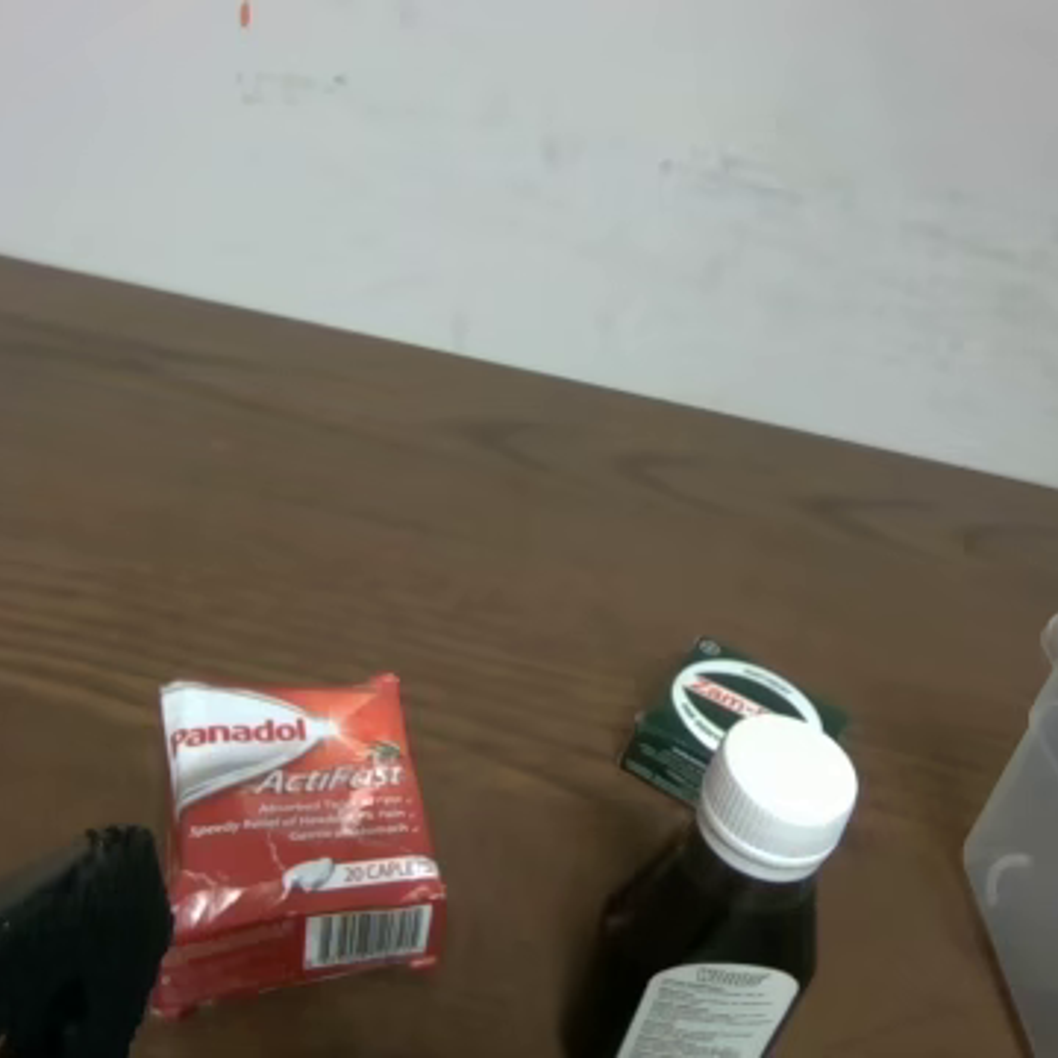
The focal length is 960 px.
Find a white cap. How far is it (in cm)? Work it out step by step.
Position in the image: (780, 777)
Opposite edges: (741, 867), (812, 725)
Size in the image = sqrt((812 - 741)^2 + (867 - 725)^2) = 159 px
Real size ≈ 3.3 cm
Distance from the camera = focal length * real size / size in the image = 960 * 3.3 / 159 = 19.9 cm
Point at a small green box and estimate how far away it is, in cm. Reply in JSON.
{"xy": [721, 689], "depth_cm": 34.8}
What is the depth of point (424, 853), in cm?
25.0
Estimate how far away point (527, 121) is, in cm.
53.3
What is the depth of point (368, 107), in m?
0.53
